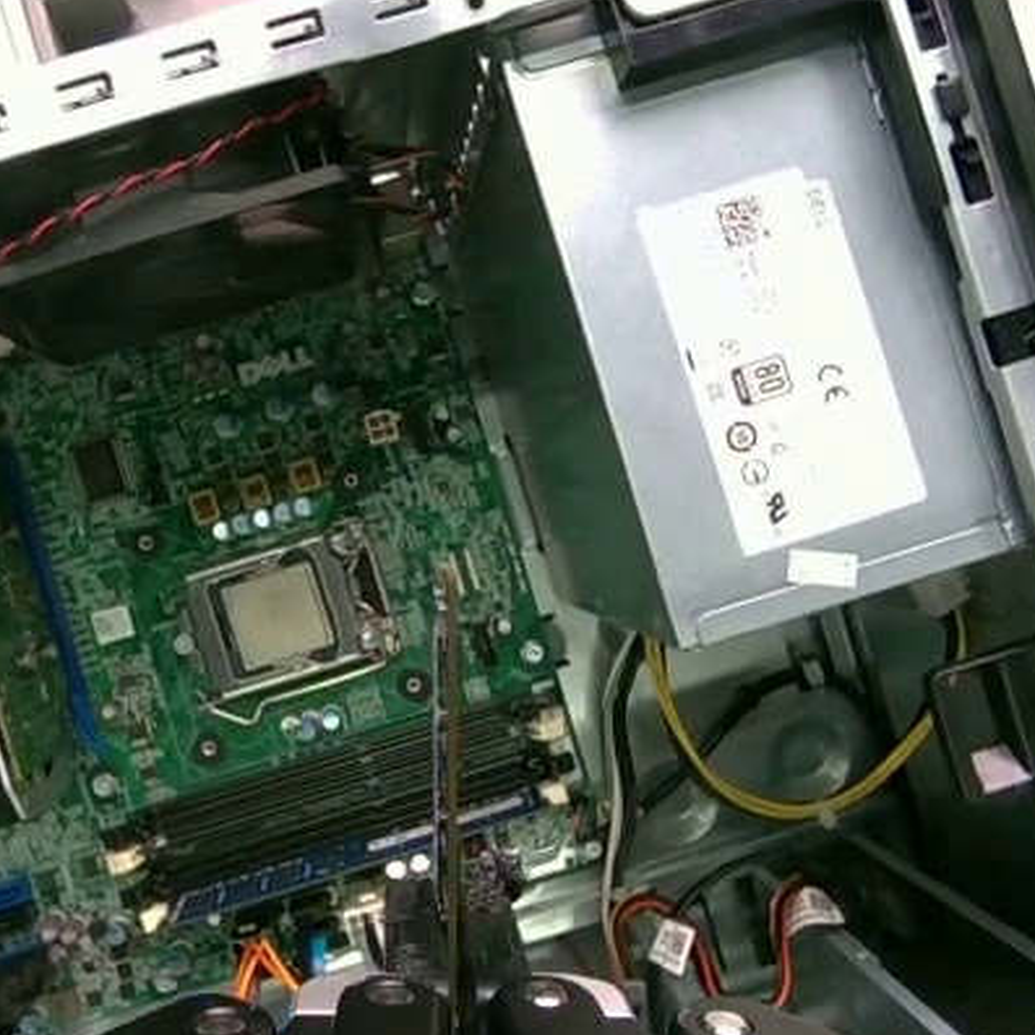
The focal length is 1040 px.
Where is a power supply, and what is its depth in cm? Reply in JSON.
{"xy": [726, 348], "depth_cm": 22.3}
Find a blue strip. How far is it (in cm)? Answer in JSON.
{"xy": [332, 861], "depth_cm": 34.5}
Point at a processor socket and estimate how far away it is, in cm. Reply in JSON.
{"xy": [269, 621], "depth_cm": 35.8}
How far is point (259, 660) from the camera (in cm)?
35.7
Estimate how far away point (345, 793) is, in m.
0.357
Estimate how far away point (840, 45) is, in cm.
22.4
